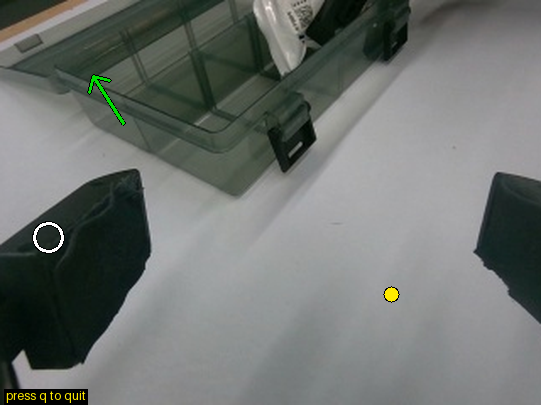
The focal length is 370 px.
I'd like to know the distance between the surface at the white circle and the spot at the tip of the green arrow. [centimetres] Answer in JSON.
{"value_cm": 19.6}
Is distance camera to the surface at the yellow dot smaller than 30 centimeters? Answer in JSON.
{"value": true}
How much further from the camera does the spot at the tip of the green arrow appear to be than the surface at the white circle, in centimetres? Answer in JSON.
{"value_cm": 16.3}
